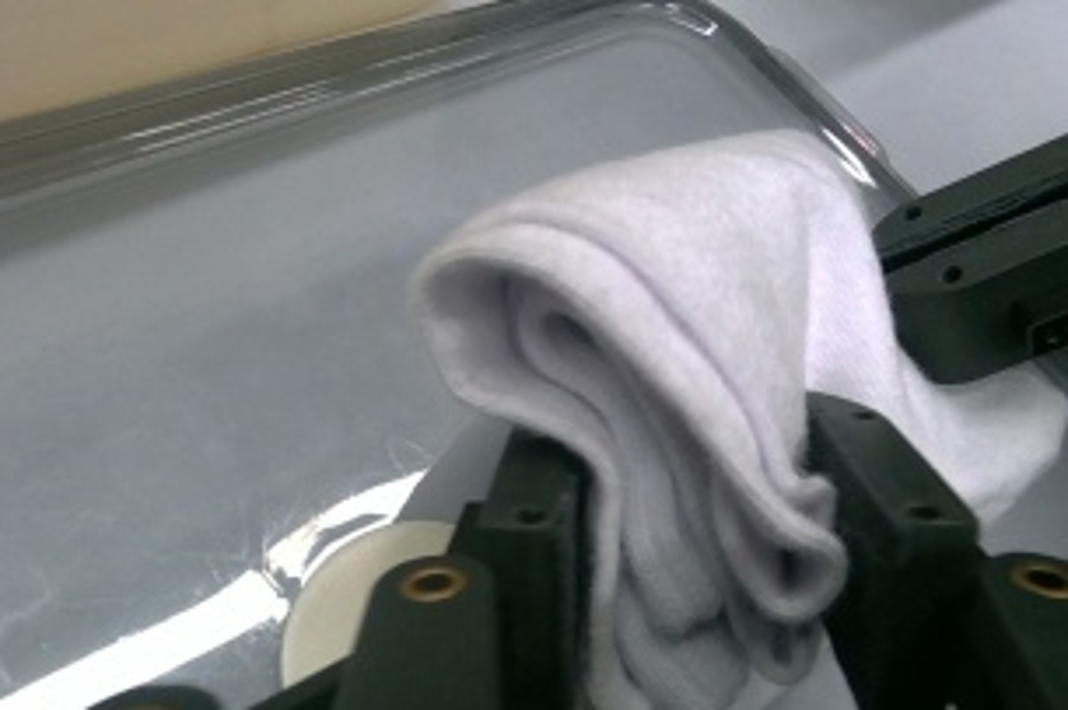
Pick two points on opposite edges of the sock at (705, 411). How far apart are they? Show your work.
True span: about 5.0 cm
Edges: (523, 192), (845, 580)
Span in the image = sqrt((845 - 523)^2 + (580 - 192)^2) = 504 px
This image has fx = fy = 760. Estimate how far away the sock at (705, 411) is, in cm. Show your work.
Depth = focal length * true span / span in the image = 760 * 5.0 / 504 = 7.5 cm
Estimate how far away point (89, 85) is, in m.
0.124
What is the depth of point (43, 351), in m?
0.110
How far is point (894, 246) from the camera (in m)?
0.107
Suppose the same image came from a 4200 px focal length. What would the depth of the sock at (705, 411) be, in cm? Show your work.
Depth = focal length * true span / span in the image = 4200 * 5.0 / 504 = 41.7 cm
